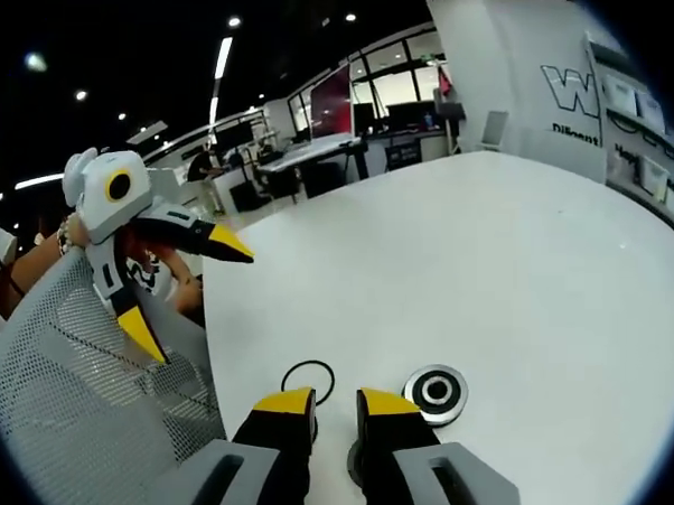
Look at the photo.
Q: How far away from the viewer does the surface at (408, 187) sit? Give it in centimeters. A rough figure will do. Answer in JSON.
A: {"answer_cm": 52}
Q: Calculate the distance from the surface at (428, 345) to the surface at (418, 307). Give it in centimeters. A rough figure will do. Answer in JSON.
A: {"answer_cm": 4}
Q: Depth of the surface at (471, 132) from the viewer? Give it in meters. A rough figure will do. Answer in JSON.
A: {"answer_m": 1.83}
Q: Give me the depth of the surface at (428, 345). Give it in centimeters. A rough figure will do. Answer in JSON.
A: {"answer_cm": 17}
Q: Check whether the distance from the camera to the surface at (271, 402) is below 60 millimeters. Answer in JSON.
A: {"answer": false}
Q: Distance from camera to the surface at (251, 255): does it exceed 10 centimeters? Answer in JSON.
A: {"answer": true}
